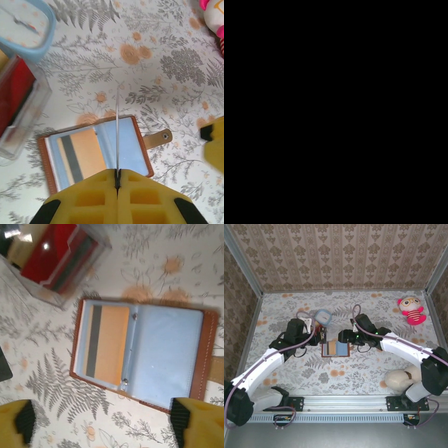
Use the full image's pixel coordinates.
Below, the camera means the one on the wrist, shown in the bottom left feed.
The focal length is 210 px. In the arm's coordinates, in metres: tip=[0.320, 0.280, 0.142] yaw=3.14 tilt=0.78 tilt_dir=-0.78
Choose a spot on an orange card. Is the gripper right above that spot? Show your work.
Orange card: pixel (107, 343)
Spot straight below the gripper: (175, 375)
Gap right in the image ≈ -0.072 m
Gap up in the image ≈ 0.032 m
Image right, in the arm's axes = (cos(yaw), sin(yaw)) = (cos(3.14), sin(3.14)) = (-1.000, 0.002)
Image up, in the arm's axes = (-sin(yaw), cos(yaw)) = (-0.002, -1.000)
Move = gap right · image right + gap up · image up = -0.072 · (-1.000, 0.002) + 0.032 · (-0.002, -1.000) = (0.072, -0.032) m
New position = tip + move = (0.320, 0.280) + (0.072, -0.032) = (0.392, 0.248) m
Length of the move = √(0.072² + (-0.032)²) = 0.079 m
Lined up (within 0.02 m)? 0.079 ≥ 0.02, so no
